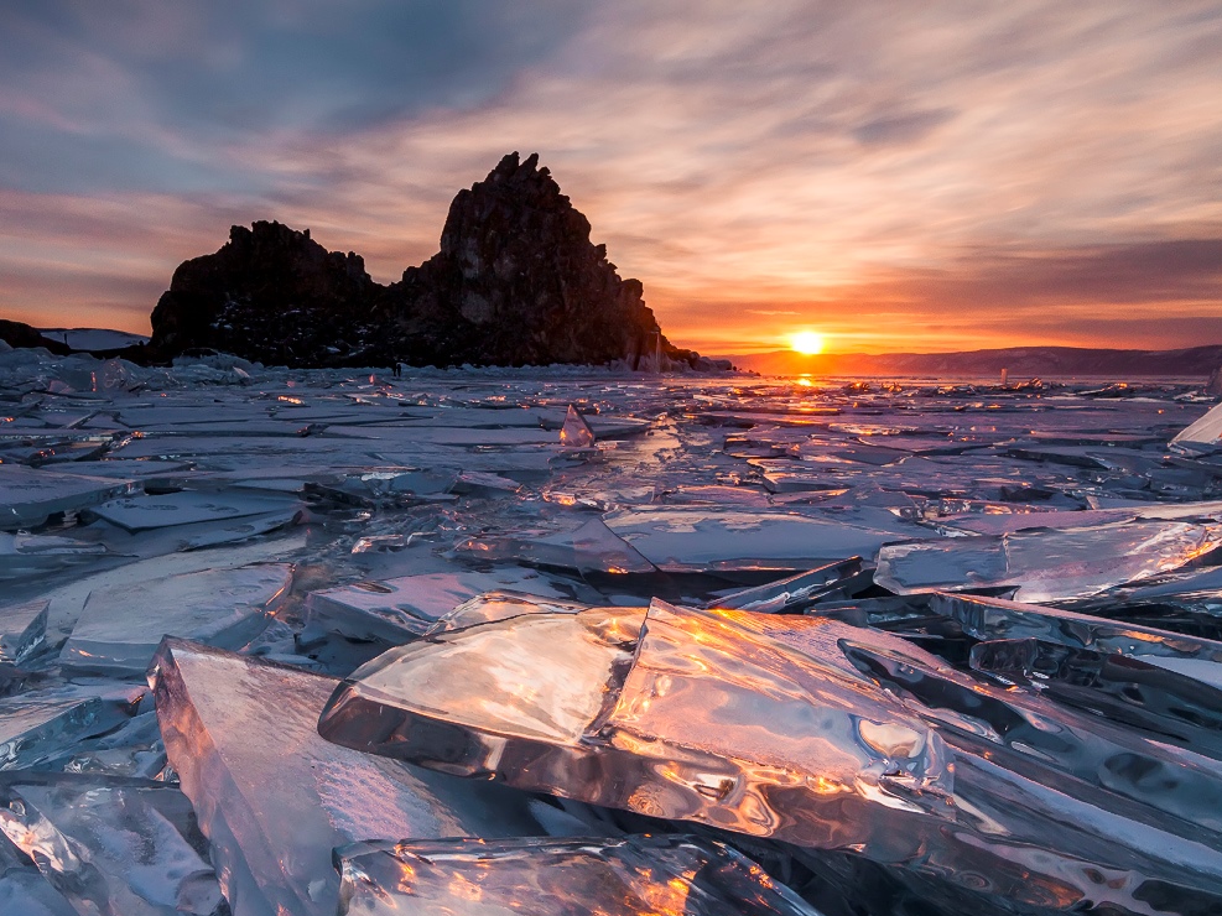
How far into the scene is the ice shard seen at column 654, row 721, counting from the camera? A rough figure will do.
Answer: Roughly 114cm.
